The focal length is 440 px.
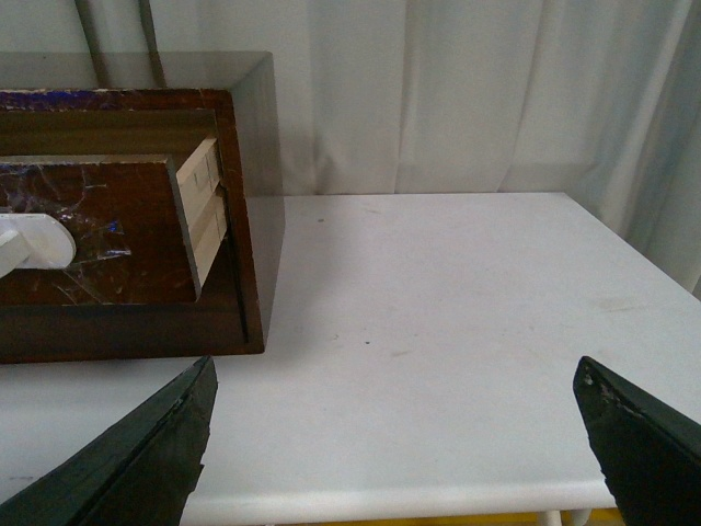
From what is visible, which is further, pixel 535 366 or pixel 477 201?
pixel 477 201

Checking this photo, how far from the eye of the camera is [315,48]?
0.554 m

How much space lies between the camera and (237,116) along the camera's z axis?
272mm

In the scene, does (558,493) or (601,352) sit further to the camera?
(601,352)

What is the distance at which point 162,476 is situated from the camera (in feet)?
0.259

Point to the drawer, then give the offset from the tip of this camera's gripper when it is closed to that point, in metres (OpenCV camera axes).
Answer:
(100, 235), offset (-0.129, -0.039, 0.110)

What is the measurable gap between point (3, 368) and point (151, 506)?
1.251 ft

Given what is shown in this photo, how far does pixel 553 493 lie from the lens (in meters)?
0.276

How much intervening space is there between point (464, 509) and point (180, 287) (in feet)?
0.721

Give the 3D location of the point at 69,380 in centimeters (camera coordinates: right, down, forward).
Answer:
(-22.6, 9.1, 34.7)

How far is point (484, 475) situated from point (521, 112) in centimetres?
51.3

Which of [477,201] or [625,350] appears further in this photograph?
[477,201]

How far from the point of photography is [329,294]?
46.2 cm

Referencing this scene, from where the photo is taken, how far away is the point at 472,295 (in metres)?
0.464

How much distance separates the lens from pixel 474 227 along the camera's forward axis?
596mm

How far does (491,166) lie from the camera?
2.177 feet

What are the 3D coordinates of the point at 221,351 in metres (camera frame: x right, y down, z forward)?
(-0.109, 0.070, 0.369)

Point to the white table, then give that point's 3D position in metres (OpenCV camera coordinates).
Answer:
[460,285], at (0.121, 0.019, 0.480)

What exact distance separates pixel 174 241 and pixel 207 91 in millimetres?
102
